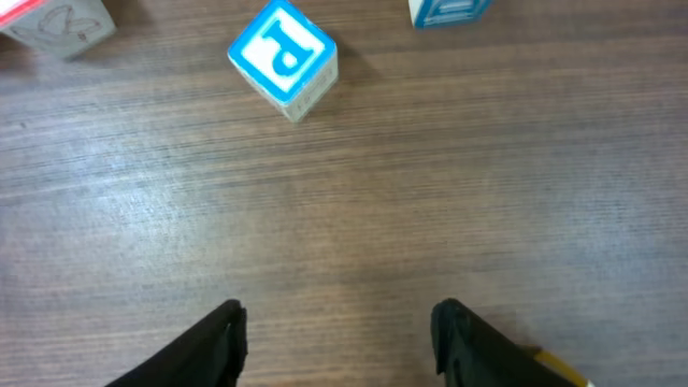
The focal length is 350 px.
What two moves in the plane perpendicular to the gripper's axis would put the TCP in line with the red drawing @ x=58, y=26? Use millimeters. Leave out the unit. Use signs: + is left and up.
(115, 72)
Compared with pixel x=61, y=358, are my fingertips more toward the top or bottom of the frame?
top
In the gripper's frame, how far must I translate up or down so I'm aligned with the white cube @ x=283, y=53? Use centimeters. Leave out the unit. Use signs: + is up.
6.3
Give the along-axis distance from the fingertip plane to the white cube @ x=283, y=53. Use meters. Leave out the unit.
0.065
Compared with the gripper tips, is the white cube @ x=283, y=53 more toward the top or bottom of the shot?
top
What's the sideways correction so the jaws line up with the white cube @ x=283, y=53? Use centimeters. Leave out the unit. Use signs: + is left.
2.2
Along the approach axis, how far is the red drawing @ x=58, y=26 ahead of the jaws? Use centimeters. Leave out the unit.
8.5
